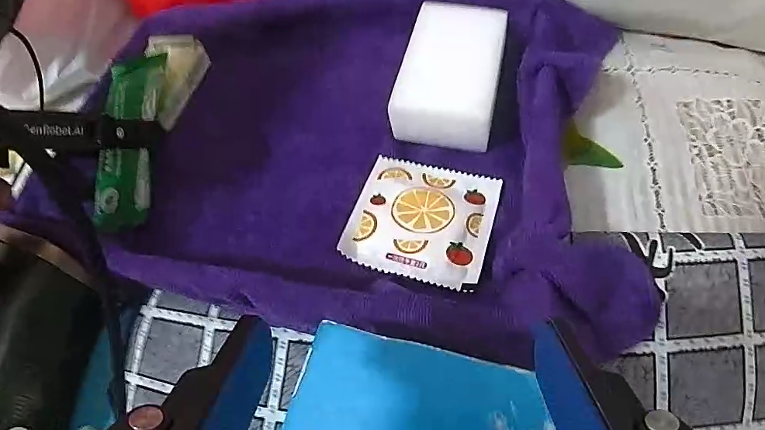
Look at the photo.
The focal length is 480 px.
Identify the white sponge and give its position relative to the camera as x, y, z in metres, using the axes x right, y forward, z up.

(0.019, 0.228, 0.053)

